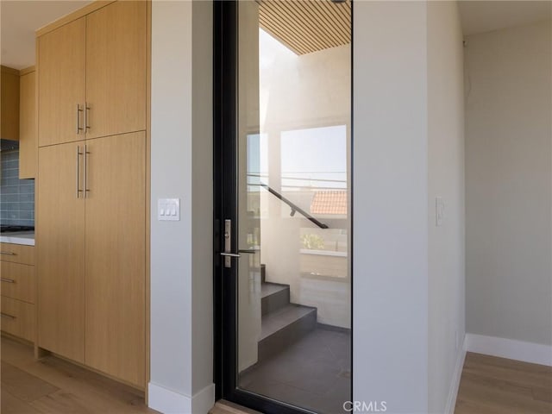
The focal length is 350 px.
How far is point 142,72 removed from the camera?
2189 mm

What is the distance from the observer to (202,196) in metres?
2.02

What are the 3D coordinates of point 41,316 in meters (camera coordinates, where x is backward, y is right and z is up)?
(-2.80, -1.86, -0.87)

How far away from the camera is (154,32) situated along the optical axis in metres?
2.13

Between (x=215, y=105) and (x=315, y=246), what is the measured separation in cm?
102

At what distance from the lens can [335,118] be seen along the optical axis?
1.78m

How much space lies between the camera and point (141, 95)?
2.19 metres

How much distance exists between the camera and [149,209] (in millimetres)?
2145

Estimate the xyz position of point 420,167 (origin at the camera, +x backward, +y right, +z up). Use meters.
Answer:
(-1.40, 0.57, 0.16)

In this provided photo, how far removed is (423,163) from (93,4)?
2465 millimetres

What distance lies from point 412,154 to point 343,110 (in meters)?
0.48

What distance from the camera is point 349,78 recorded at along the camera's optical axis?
5.68ft

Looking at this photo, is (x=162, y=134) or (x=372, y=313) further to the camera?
(x=162, y=134)

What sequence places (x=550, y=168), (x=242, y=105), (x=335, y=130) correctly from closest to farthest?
(x=335, y=130) < (x=242, y=105) < (x=550, y=168)

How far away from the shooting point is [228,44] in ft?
6.93

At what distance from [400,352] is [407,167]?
75 centimetres

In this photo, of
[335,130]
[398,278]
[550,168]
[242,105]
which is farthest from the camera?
[550,168]

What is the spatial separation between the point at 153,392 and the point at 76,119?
1921 millimetres

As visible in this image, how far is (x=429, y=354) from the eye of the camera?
1433 mm

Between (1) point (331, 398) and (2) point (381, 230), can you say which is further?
(1) point (331, 398)

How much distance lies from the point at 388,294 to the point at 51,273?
2541mm

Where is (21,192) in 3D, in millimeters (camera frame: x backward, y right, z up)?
(-4094, -2945, 165)

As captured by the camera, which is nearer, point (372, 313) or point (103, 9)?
point (372, 313)
